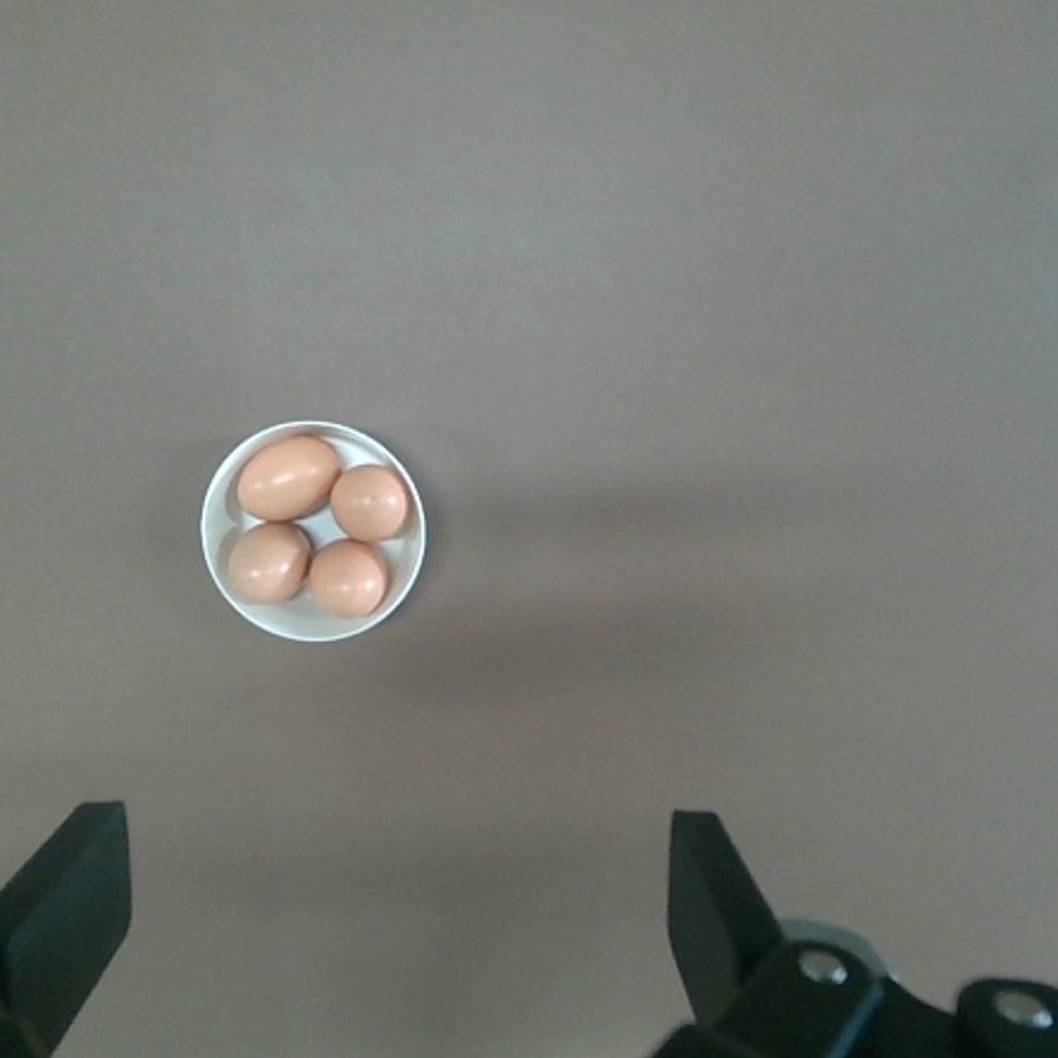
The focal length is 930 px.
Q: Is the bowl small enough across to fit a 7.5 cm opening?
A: nope
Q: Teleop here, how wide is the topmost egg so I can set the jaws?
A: 4.6 cm
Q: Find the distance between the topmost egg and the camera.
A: 49.2 cm
